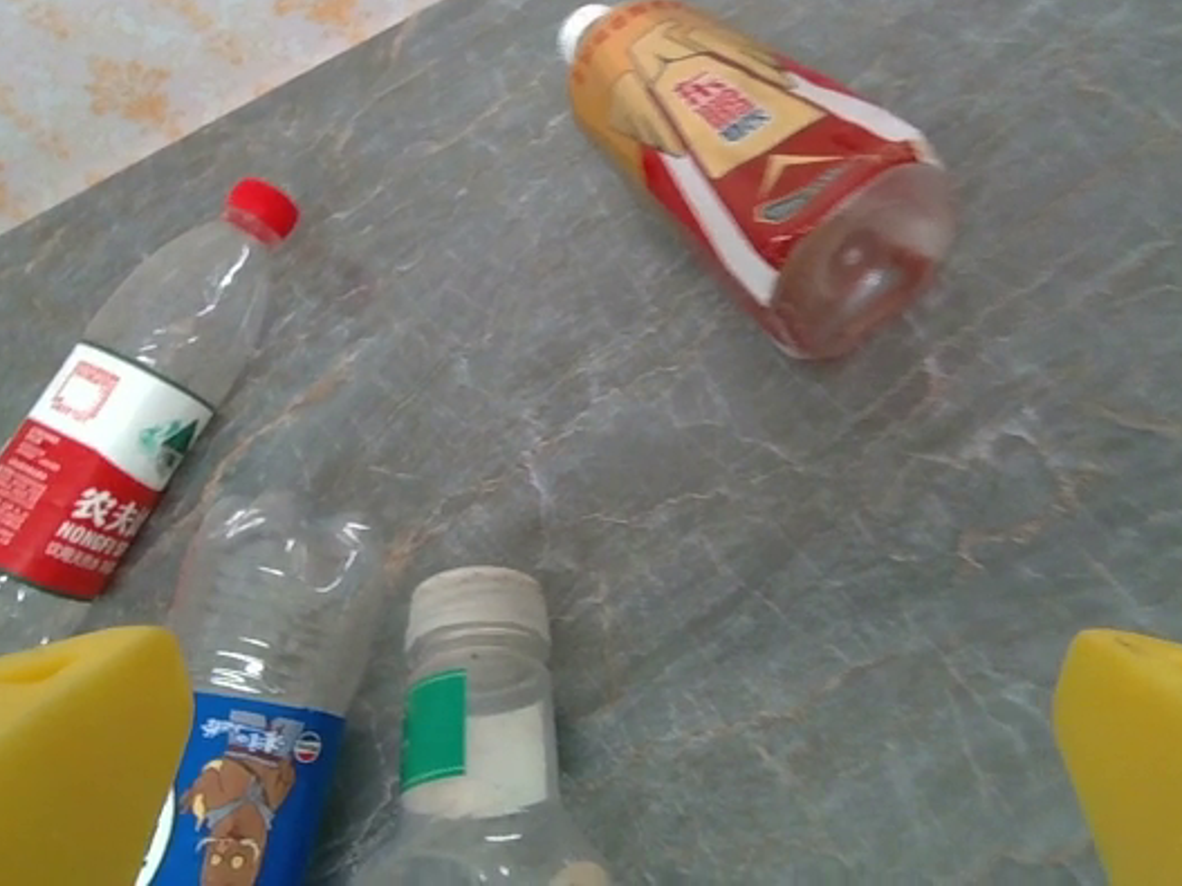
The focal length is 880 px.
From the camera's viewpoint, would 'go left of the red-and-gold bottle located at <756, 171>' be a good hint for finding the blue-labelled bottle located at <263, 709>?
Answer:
Yes.
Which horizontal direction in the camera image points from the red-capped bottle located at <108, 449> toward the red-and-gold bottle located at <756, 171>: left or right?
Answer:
Right.
